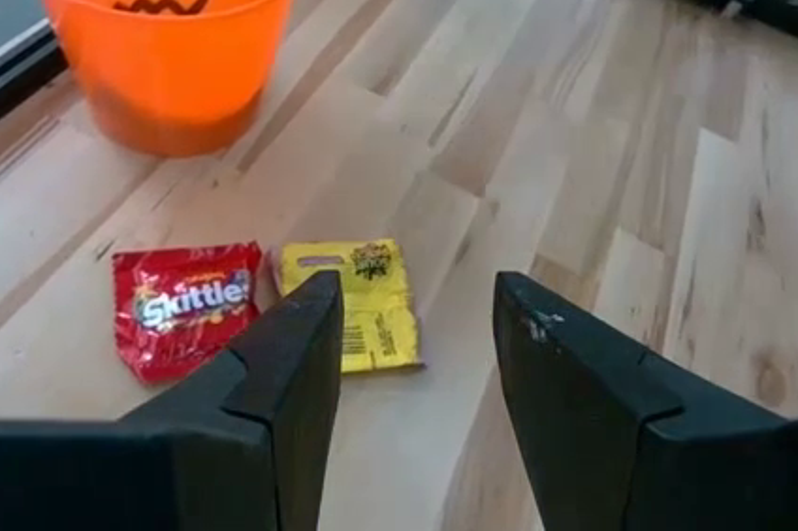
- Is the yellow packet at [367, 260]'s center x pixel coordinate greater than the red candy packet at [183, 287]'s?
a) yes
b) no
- a
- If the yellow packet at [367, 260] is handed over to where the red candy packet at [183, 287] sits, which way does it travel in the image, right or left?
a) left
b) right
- a
